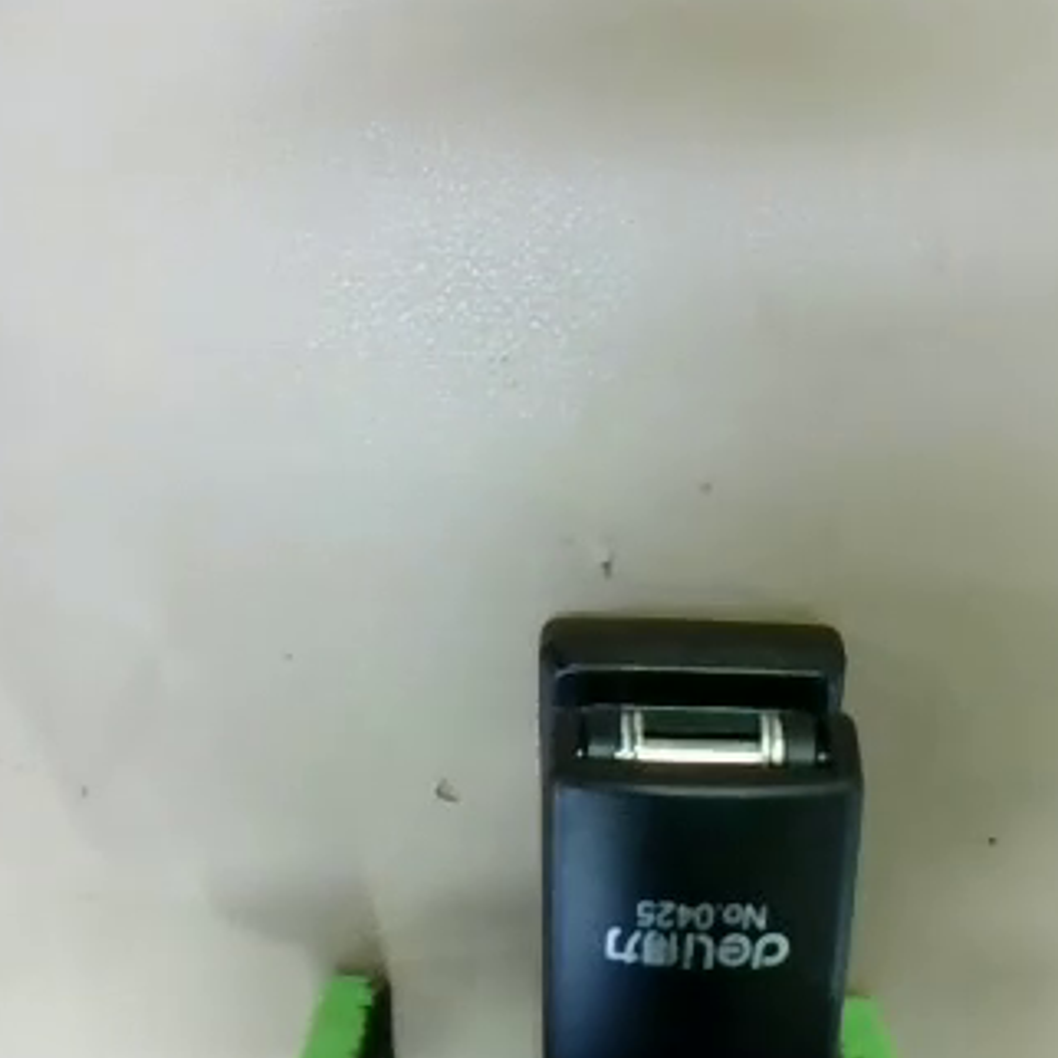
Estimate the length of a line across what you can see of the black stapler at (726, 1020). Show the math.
Actual size ≈ 2.8 cm
Edge pixels: (545, 1022), (844, 1020)
Size in the image = √((844 − 545)² + (1022 − 1020)²) = 299 px
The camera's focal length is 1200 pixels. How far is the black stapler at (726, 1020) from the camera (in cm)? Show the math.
Depth = focal length × actual size / size in the image = 1200 × 2.8 / 299 = 11.2 cm
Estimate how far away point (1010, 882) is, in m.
0.120
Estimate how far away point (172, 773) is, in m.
0.131
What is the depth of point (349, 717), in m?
0.125
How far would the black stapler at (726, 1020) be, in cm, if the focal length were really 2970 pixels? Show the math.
Depth = focal length × actual size / size in the image = 2970 × 2.8 / 299 = 27.8 cm
